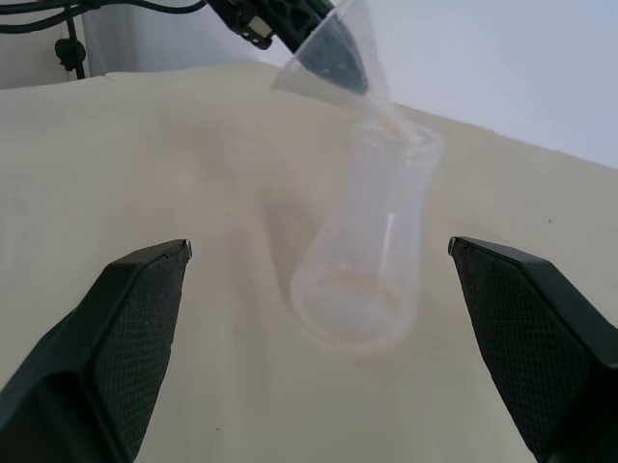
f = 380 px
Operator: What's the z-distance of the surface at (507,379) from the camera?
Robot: 7.5 cm.
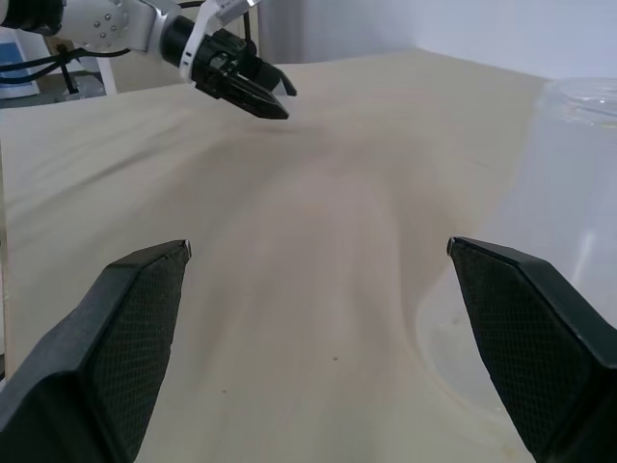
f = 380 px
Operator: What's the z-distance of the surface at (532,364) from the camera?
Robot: 6.8 cm.
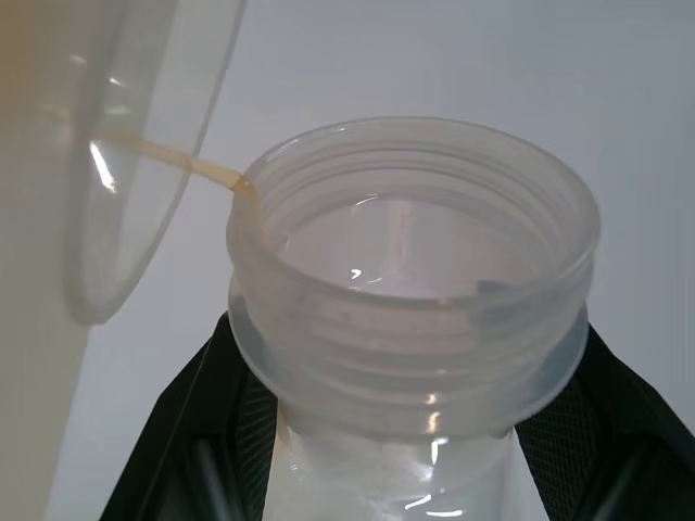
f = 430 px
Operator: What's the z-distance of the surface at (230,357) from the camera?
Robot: 6.7 cm.
